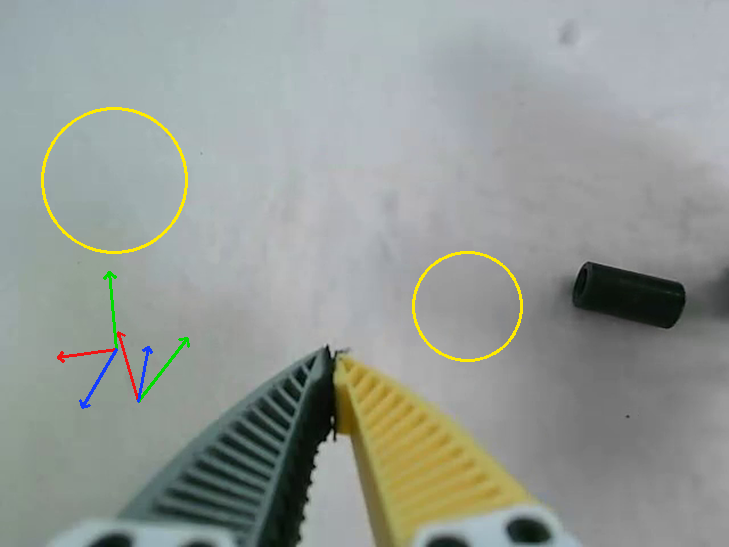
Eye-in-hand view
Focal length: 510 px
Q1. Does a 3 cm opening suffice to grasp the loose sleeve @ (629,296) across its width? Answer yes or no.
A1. Yes.

